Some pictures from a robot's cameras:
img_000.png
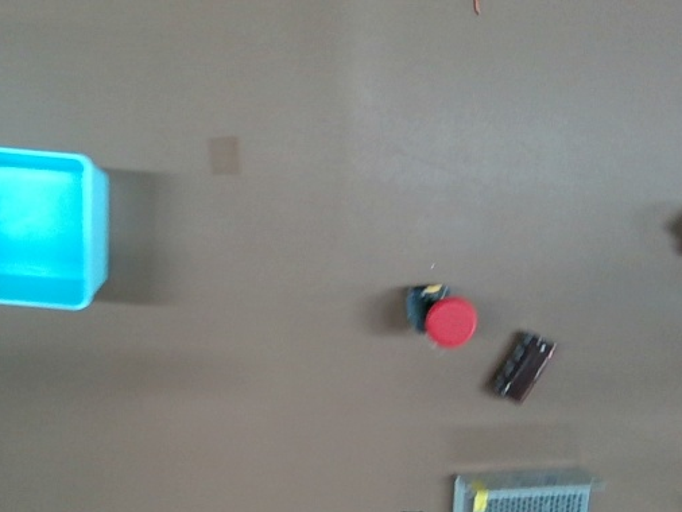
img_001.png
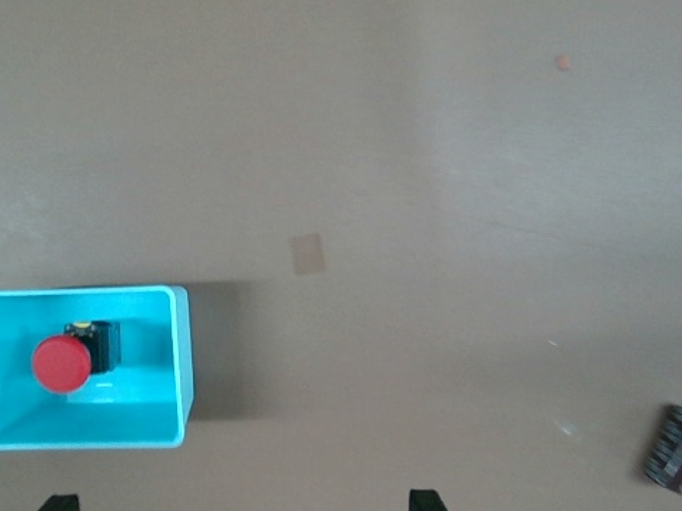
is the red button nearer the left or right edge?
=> Left.
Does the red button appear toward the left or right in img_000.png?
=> Right.
